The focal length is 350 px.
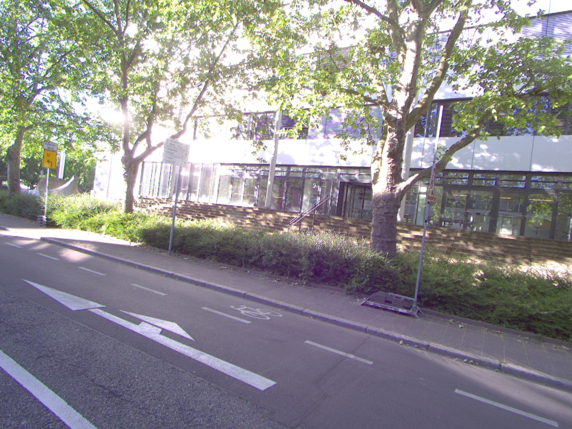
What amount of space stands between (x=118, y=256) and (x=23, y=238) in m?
4.16

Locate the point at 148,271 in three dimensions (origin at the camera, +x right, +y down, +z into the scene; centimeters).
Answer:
(-351, 140, 889)

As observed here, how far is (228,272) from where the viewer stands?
9.45 metres

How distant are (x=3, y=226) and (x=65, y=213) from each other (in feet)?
7.06

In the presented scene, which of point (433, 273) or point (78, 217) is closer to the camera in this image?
point (433, 273)

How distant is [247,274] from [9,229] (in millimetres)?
10004

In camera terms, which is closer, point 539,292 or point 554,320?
point 554,320

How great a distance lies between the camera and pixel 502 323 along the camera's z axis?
6.96m

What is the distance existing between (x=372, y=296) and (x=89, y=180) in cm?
5900

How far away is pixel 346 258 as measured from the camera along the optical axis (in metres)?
8.51

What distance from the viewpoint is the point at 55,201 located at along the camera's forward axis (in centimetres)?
1596

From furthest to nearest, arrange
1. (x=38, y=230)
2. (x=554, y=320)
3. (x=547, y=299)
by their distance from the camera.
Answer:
(x=38, y=230)
(x=547, y=299)
(x=554, y=320)

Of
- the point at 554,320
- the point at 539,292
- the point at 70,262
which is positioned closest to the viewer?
the point at 554,320

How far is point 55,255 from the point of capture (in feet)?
29.9

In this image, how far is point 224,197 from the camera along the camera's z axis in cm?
2841

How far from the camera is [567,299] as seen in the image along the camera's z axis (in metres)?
7.09

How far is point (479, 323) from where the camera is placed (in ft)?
22.8

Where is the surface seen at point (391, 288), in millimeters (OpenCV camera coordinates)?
(2373, 1604, 7973)

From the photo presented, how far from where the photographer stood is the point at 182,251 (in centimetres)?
1133

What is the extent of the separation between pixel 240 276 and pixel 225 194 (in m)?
19.8

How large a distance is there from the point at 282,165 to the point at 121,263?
54.8 feet

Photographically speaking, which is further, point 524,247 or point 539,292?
point 524,247

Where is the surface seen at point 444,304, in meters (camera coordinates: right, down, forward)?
(3.35, 1.82, 7.52)
